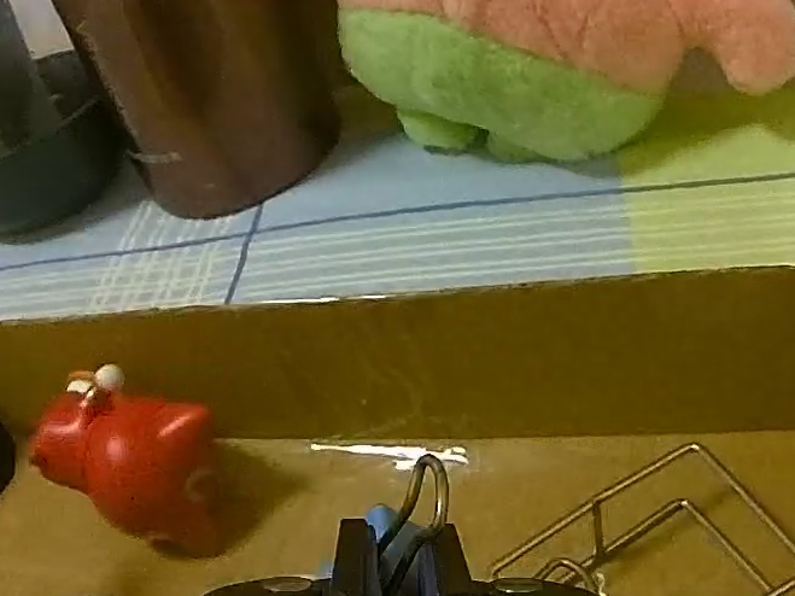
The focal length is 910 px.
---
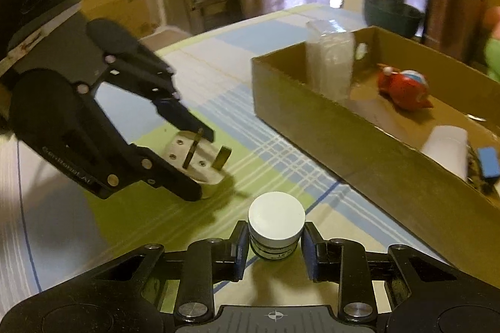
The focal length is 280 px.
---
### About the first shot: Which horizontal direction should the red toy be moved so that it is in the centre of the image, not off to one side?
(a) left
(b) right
b

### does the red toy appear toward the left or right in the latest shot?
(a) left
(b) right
b

